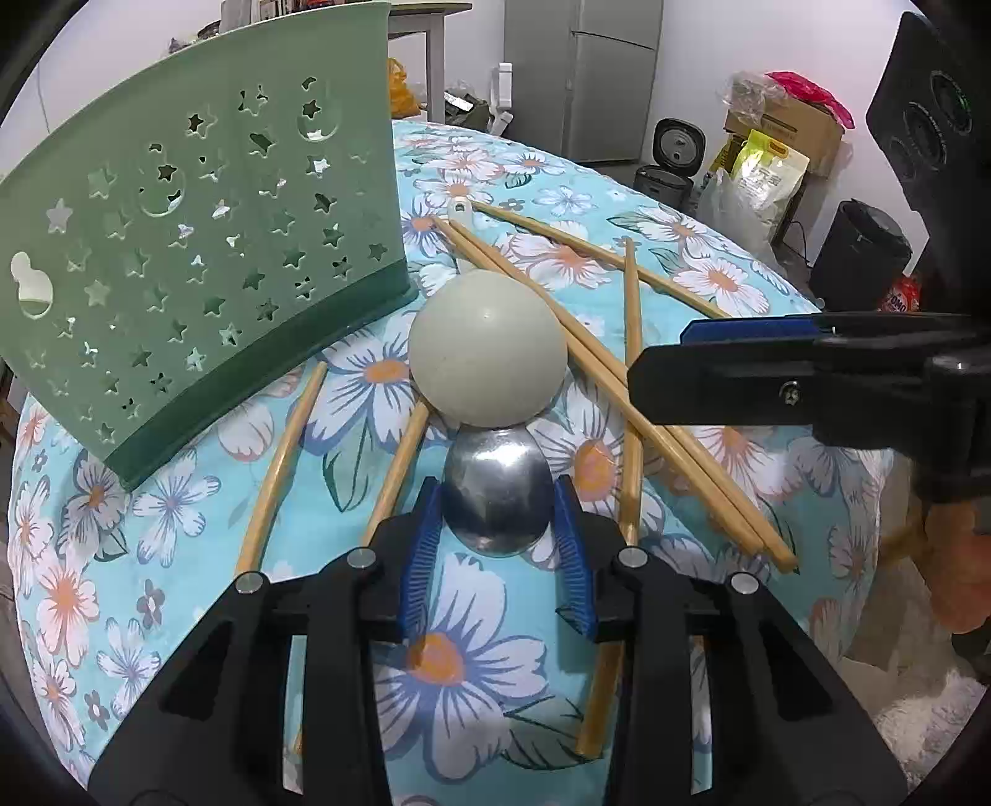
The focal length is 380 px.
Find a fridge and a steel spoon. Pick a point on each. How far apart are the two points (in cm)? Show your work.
Fridge: at (583, 74), depth ≈ 127.3 cm
Steel spoon: at (498, 489), depth ≈ 11.2 cm
Offset across the image ≈ 156.9 cm
Depth offset = 127.3 − 11.2 = 116.1 cm
Total distance = √(offset across the image² + depth offset²) = √(156.9² + 116.1²) = 195.2 cm
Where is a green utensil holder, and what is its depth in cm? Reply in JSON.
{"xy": [204, 261], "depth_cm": 9.8}
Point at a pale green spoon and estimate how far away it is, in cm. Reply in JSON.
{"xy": [489, 353], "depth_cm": 11.9}
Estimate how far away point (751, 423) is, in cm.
6.7
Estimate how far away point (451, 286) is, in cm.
13.1
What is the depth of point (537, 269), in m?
0.194
